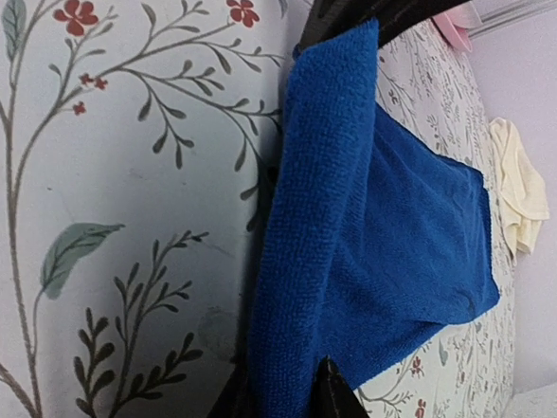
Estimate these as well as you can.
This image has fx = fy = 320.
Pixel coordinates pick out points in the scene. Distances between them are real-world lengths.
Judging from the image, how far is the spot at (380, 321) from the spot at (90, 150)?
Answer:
The distance is about 13.4 cm.
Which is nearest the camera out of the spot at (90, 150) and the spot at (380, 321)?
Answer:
That would be the spot at (90, 150).
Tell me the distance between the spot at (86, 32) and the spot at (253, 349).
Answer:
Roughly 10.9 cm in a straight line.
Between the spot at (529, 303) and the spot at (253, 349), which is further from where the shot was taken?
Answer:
The farther one is the spot at (529, 303).
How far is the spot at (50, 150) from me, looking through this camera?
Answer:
About 7.1 cm from the camera.
